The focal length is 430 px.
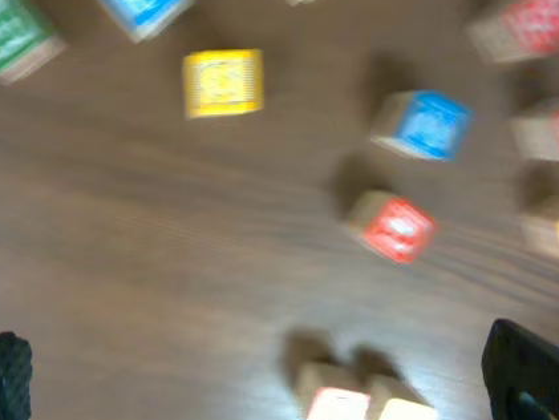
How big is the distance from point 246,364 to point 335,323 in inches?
2.53

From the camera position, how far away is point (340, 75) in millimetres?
261

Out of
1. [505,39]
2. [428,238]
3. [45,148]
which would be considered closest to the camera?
[45,148]

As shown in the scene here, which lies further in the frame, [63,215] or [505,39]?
[505,39]

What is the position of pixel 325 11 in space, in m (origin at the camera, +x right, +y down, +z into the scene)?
(0.027, -0.116, 0.252)

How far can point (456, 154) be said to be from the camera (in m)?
0.289

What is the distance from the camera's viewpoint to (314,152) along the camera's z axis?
26.6 cm

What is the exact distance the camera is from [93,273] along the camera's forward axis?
0.247 m

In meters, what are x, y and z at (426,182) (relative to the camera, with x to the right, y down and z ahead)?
(0.095, -0.018, 0.287)

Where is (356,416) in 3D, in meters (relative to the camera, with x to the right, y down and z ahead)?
(0.047, 0.126, 0.270)

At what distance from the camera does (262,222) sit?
0.266 meters

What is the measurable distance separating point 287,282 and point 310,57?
0.138 meters

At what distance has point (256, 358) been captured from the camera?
0.282 m

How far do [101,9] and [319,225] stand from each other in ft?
0.579

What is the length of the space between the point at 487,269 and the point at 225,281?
7.19 inches

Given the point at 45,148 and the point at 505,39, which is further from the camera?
the point at 505,39

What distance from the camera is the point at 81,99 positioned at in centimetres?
22.9

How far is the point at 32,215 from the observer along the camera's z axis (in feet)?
0.766

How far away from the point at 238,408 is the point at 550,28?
0.975 feet

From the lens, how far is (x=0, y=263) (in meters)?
0.234

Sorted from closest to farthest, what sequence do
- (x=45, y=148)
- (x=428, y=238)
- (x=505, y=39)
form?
(x=45, y=148) < (x=505, y=39) < (x=428, y=238)

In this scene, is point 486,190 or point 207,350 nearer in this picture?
point 207,350

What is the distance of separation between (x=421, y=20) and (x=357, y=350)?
215 mm
